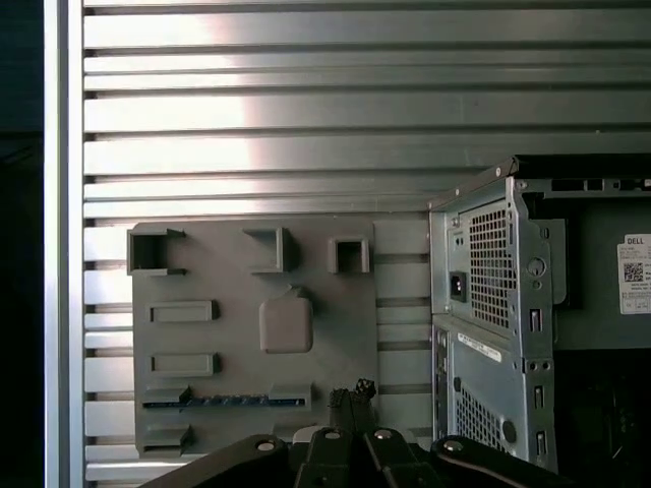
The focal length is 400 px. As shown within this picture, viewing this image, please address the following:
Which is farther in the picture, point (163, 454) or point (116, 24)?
point (116, 24)

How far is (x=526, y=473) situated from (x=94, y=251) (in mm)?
382

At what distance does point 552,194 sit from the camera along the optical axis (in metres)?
0.205

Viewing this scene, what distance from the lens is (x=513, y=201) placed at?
20.6 centimetres

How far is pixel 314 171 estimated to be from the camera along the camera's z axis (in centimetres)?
37.3

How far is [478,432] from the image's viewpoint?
0.259 m

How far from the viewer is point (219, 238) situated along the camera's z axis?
363mm

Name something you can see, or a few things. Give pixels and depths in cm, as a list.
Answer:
- plate (224, 334): 35.9 cm
- ram (224, 401): 34.7 cm

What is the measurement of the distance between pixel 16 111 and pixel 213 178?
1.246 metres

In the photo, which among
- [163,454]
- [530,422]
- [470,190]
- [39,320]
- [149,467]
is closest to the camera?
[530,422]

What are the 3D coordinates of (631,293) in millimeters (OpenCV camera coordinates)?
(164, 23, 213)

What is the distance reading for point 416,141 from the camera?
0.374 m

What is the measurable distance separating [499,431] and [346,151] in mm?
256

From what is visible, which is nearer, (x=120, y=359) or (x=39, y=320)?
(x=120, y=359)

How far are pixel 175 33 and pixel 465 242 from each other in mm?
326

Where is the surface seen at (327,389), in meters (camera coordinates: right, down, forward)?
(0.003, 0.126, 0.361)

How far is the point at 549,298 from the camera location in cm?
19.9

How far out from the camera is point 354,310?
1.193 feet
